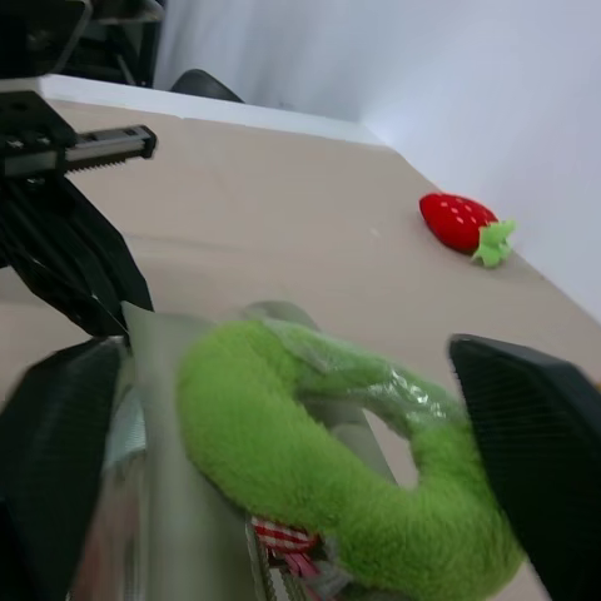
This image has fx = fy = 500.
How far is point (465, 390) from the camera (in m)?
0.097
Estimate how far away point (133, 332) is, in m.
0.128
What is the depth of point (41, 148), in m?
0.162
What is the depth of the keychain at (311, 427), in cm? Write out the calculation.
Physical size ≈ 6.8 cm
Endpoints: (192, 349), (520, 565)
Size in the image = sqrt((520 - 192)^2 + (565 - 349)^2) = 393 px
Distance = focal length * physical size / size in the image = 500 * 6.8 / 393 = 8.7 cm
